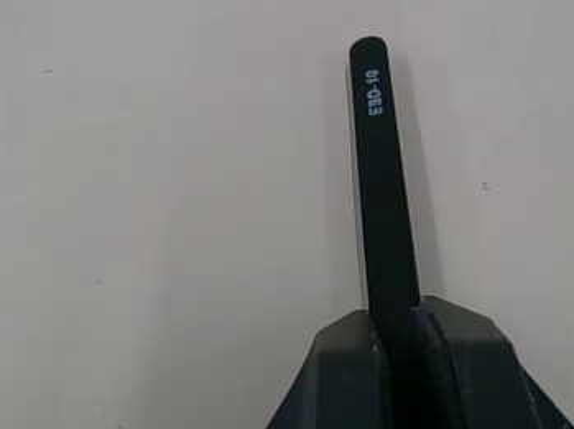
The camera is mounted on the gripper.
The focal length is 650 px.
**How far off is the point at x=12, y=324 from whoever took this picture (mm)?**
122 millimeters

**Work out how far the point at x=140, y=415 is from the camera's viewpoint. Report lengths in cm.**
10.7 centimeters

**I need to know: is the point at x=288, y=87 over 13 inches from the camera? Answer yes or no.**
no

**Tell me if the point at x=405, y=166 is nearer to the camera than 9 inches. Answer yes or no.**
yes

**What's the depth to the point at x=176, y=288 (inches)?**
4.7 inches

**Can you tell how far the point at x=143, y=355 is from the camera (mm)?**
113 millimeters

